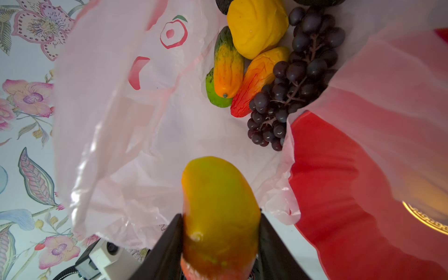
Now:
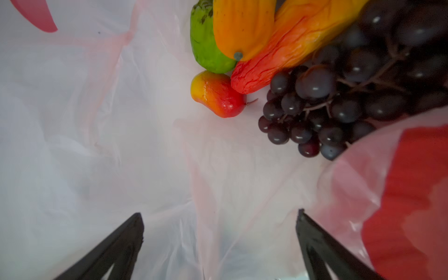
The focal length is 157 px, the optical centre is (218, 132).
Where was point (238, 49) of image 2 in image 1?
[224, 92]
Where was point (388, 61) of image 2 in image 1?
[295, 89]
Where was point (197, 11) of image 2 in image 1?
[208, 76]
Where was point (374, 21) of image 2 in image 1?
[278, 73]
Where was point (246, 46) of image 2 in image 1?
[228, 91]
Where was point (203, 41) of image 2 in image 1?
[211, 91]
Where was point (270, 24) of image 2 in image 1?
[239, 79]
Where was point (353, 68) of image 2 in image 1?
[276, 94]
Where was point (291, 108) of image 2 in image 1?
[258, 119]
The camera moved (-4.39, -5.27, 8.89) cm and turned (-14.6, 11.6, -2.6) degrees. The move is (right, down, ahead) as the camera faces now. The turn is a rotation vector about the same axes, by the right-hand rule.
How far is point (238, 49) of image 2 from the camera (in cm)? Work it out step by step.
Match in image 1: (224, 92)
Lens distortion: small, but non-square pixels can throw off triangulation
Depth ≈ 10.8 cm
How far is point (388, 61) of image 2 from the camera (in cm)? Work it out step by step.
Match in image 1: (295, 89)
Lens distortion: small, but non-square pixels can throw off triangulation
Depth ≈ 9.3 cm
